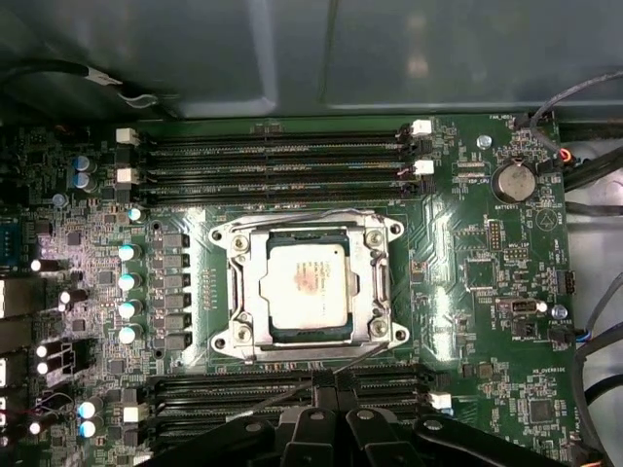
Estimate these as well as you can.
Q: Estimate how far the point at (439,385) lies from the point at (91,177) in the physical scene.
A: In the real scene, the point at (91,177) and the point at (439,385) are separated by 0.202 m, point to point.
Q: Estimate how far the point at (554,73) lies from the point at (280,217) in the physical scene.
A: In the real scene, the point at (280,217) and the point at (554,73) are separated by 0.144 m, point to point.
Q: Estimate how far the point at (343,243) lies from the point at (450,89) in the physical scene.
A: In the real scene, the point at (450,89) and the point at (343,243) are separated by 0.092 m, point to point.
